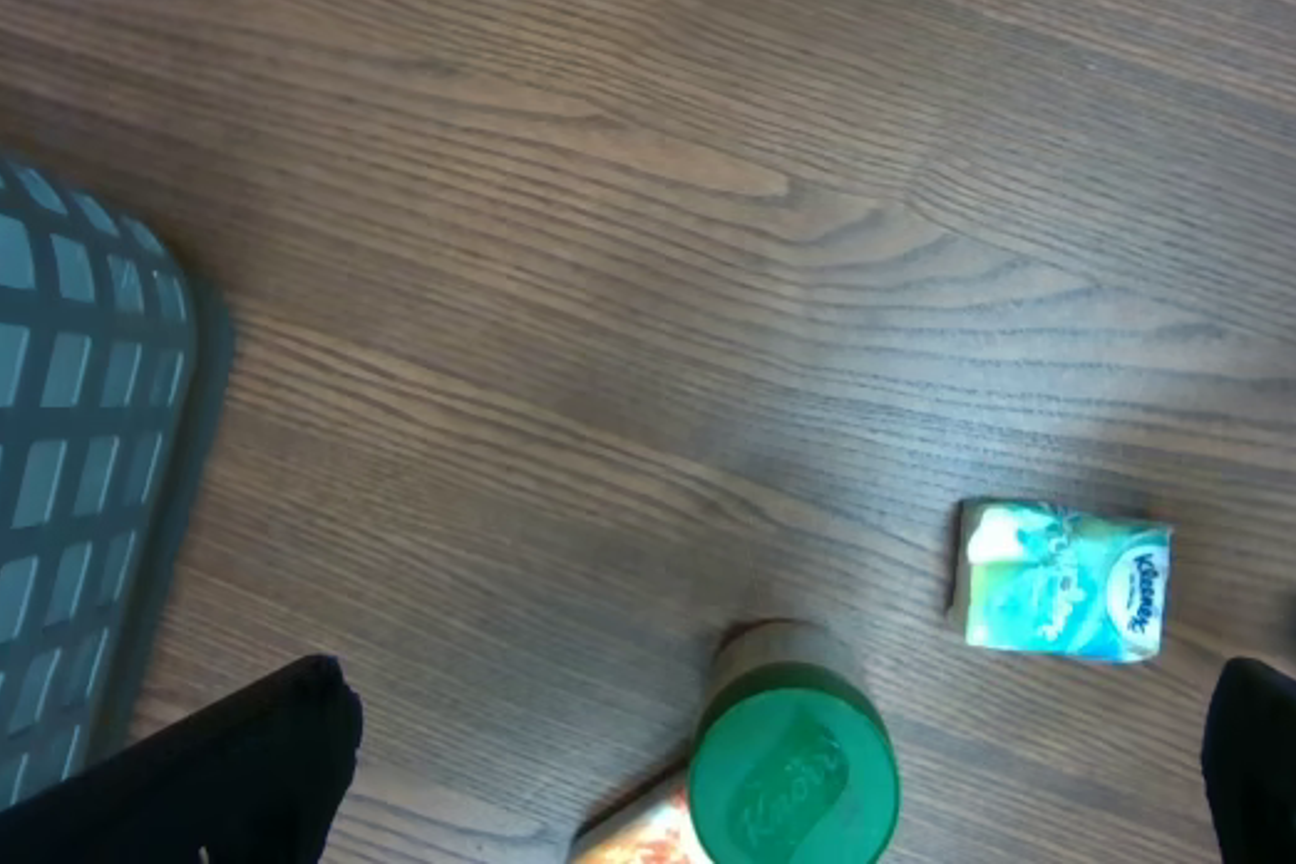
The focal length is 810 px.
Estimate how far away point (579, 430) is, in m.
0.327
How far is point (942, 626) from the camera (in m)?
0.323
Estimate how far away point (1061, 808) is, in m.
0.322
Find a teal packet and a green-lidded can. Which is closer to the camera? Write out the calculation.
Teal packet: pixel (1061, 569), depth ≈ 29.5 cm
Green-lidded can: pixel (790, 763), depth ≈ 23.9 cm
Compare the depths: 23.9 < 29.5
Answer: green-lidded can
